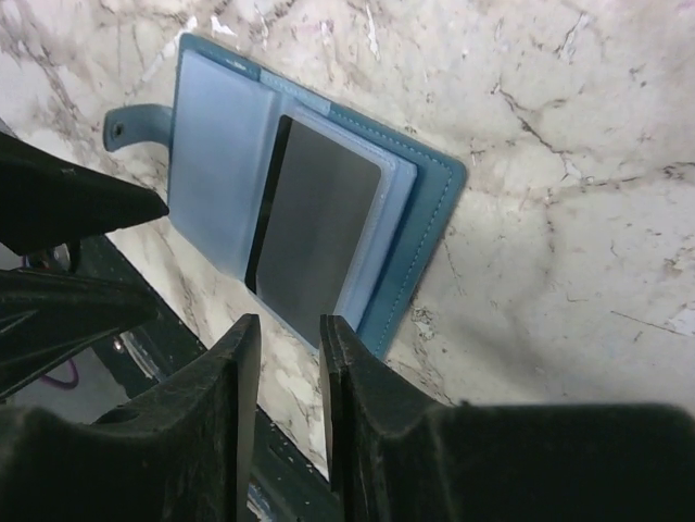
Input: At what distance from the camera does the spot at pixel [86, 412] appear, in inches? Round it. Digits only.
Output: 17
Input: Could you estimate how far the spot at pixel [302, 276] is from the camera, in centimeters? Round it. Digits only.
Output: 20
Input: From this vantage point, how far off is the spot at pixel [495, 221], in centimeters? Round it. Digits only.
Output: 15
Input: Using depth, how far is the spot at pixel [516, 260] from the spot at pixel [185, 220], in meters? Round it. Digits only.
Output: 0.18
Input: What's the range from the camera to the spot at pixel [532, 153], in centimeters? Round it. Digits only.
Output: 14
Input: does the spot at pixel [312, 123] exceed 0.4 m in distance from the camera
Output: no
